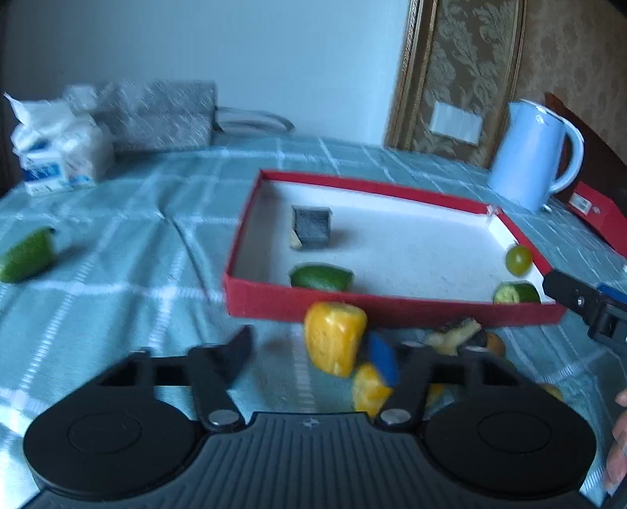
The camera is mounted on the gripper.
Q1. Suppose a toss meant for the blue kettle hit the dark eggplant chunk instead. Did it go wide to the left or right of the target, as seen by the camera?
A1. left

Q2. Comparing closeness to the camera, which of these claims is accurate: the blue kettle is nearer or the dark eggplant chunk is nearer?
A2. the dark eggplant chunk is nearer

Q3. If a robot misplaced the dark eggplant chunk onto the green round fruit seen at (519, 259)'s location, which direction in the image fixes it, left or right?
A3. left

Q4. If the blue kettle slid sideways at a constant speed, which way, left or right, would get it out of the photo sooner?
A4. right

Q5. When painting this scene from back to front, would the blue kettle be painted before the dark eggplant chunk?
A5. yes

